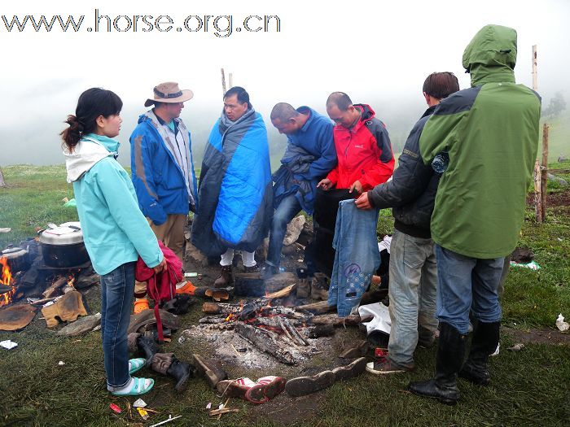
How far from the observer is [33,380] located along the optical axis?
372cm

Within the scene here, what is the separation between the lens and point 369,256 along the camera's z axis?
423cm

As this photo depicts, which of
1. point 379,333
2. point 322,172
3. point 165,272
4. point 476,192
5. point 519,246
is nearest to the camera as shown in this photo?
point 476,192

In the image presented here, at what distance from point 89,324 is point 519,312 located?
4992 millimetres

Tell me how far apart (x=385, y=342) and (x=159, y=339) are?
238cm

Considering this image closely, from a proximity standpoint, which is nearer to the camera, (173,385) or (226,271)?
(173,385)

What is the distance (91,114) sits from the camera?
3.11 meters

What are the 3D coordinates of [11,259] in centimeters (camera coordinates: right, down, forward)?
(-385, 65, 578)

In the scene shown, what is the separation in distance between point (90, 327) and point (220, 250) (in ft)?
6.83

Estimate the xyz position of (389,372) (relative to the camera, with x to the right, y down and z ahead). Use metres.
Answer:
(0.94, 1.43, 3.69)

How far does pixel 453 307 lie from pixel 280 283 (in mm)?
2974

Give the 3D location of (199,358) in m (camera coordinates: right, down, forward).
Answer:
(-0.81, 1.37, 3.88)

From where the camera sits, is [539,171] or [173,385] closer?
[173,385]

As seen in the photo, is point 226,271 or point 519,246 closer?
point 226,271

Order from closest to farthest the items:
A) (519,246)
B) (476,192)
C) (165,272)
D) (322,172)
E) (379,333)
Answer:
(476,192), (165,272), (379,333), (322,172), (519,246)

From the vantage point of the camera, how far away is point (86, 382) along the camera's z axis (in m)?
3.68

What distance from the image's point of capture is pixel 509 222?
2928mm

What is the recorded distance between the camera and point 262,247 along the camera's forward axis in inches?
272

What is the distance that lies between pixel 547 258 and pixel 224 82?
24.5 ft

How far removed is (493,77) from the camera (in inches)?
112

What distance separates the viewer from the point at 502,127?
9.06 feet

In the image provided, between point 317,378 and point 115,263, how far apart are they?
6.25 ft

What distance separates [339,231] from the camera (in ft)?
13.7
